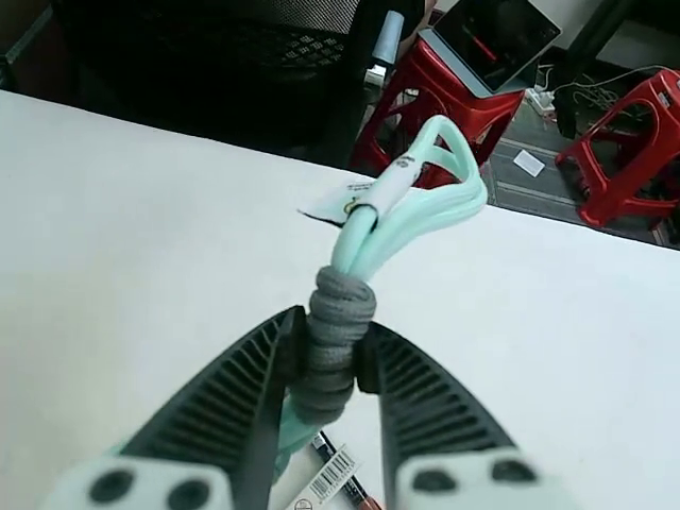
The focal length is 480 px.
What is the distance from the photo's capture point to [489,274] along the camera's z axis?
47.1 centimetres

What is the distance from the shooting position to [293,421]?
5.13 inches

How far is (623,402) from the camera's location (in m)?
0.440

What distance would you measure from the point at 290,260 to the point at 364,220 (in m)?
0.281

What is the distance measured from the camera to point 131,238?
0.368 metres

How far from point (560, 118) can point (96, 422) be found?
217.1cm

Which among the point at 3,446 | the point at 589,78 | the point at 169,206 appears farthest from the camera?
the point at 589,78

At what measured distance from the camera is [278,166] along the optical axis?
457mm

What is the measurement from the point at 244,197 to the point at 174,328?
137 mm

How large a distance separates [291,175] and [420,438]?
15.39 inches

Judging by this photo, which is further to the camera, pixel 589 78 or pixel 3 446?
pixel 589 78

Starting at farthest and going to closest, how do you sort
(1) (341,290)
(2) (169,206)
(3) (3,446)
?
(2) (169,206) → (3) (3,446) → (1) (341,290)

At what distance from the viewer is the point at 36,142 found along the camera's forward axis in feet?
1.273

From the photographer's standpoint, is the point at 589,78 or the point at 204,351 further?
the point at 589,78

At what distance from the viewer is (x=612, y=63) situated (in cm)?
219.4

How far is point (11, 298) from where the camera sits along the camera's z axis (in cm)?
31.7

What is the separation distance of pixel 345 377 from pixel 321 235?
30.8cm

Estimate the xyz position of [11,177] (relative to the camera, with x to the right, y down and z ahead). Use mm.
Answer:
(-258, -59, 364)

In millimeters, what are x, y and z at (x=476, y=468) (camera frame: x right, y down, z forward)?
(20, 34, 76)

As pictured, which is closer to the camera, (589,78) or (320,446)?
(320,446)

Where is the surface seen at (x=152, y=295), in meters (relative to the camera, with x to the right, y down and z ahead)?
(-0.144, 0.029, 0.348)

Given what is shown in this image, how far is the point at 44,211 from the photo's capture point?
14.07 inches

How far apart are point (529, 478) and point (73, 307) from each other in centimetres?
33.2
